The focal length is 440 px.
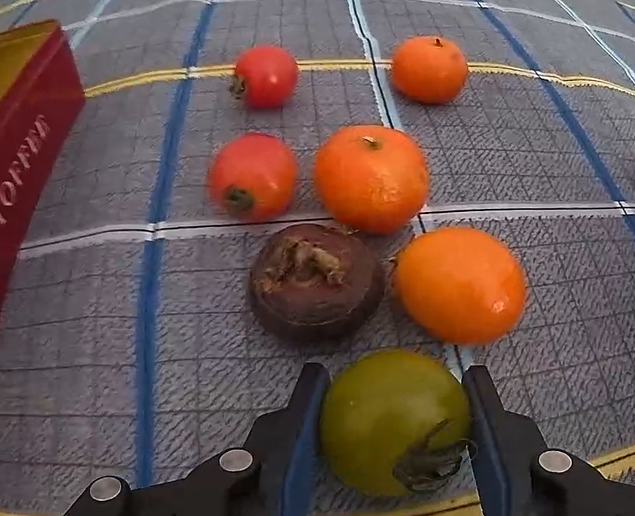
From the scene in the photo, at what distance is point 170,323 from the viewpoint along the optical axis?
0.472 feet

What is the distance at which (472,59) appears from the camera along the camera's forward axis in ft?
0.790

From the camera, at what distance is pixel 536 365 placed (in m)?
0.134

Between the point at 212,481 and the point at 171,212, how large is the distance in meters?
0.120

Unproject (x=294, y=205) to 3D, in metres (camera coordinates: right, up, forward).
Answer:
(-0.009, 0.020, 0.172)

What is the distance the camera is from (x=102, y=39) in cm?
25.8

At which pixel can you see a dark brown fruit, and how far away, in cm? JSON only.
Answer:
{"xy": [316, 282], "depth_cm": 12.5}

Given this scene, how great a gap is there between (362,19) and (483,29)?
87 mm

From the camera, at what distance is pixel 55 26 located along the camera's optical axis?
0.176 m

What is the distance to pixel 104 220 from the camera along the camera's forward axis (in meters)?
0.168

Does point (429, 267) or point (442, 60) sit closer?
point (429, 267)

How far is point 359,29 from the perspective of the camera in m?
0.256

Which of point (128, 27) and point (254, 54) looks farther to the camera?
point (128, 27)

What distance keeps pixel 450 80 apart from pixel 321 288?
0.435 ft

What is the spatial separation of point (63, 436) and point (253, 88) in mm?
160

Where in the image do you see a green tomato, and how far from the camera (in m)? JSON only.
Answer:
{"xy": [392, 419], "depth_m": 0.095}

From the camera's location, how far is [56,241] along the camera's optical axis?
16.3 centimetres

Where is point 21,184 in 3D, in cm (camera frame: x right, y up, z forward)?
(-13.2, 3.2, 16.2)
